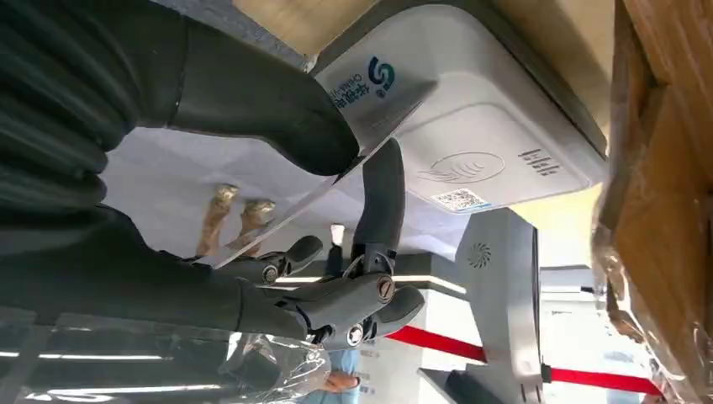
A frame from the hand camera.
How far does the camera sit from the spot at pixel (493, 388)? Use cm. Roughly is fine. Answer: about 109 cm
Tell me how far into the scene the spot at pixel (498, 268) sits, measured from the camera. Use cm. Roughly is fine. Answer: about 123 cm
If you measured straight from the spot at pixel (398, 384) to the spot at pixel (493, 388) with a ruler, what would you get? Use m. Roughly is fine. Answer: about 2.19 m
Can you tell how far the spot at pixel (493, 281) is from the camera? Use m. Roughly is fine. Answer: about 1.23 m
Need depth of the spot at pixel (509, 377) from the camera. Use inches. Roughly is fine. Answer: about 42 in
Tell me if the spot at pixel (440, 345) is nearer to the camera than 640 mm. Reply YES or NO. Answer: NO
